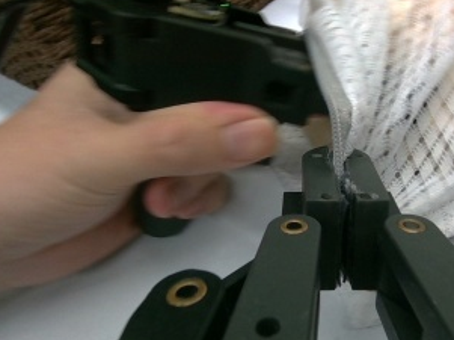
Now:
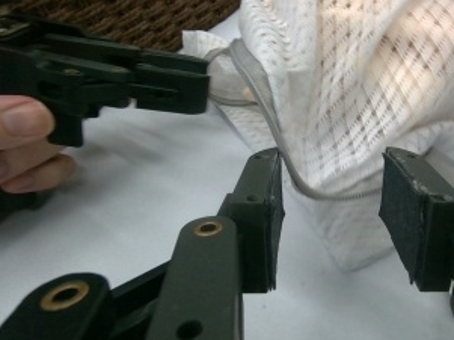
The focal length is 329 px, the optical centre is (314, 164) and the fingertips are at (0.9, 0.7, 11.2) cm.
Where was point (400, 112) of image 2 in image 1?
out of view
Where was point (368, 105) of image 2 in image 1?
[422, 144]
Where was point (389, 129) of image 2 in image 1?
[452, 176]
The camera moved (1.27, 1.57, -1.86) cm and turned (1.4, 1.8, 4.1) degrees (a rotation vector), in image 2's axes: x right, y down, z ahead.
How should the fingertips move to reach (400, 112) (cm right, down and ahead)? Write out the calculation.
Match in image 1: out of view, so can't triangulate
Depth by eye: about 12.4 cm
Right of the camera = (x - centre x) * depth / focal length = (400 - 314) * 12.4 / 329 = 3.2 cm
Down from the camera = (y - centre y) * depth / focal length = (112 - 164) * 12.4 / 329 = -2.0 cm
Offset = (right, down, depth) - fingertips = (3.2, -2.0, 12.4) - (0.9, 0.7, 11.2) = (2.3, -2.7, 1.2) cm
Is that point where the fingertips would close? no
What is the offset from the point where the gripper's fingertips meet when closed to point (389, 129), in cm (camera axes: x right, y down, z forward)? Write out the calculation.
Match in image 1: (452, 176)
Lens distortion: small
With the camera's turn undone = (452, 176) rotated by (-1.4, -1.8, -4.1) degrees = (441, 174)
Parallax in x = 441 - 389 = 52 px
Pixels from centre = 441 - 314 = 127 px
Depth = (focal length * move right - pixels from centre * move ahead) / parallax = (329 * 1.27 - 127 * (-1.86)) / 52 = (417.83 - (-236.22)) / 52 = 654.05 / 52 = 12.6 cm
Right of the camera = (x - centre x) * depth / focal length = (389 - 314) * 12.6 / 329 = 2.9 cm
Down from the camera = (y - centre y) * depth / focal length = (129 - 164) * 12.6 / 329 = -1.3 cm
Offset = (right, down, depth) - fingertips = (2.9, -1.3, 12.6) - (0.9, 0.7, 11.2) = (2.0, -2.0, 1.4) cm
Is that point where the fingertips would close? no
